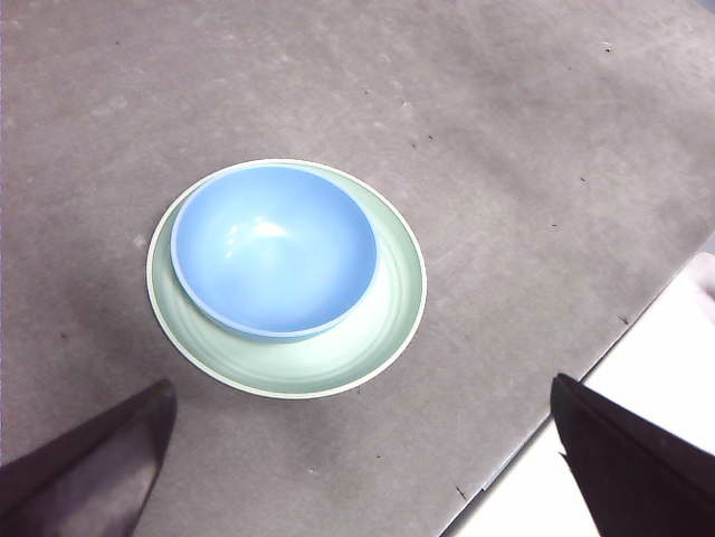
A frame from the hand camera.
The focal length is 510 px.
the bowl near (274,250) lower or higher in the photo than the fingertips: Higher.
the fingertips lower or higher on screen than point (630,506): Higher.
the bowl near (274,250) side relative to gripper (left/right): Left.
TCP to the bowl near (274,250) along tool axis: 27.5 centimeters.
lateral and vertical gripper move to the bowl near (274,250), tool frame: 7.3 centimeters left, 5.5 centimeters down.
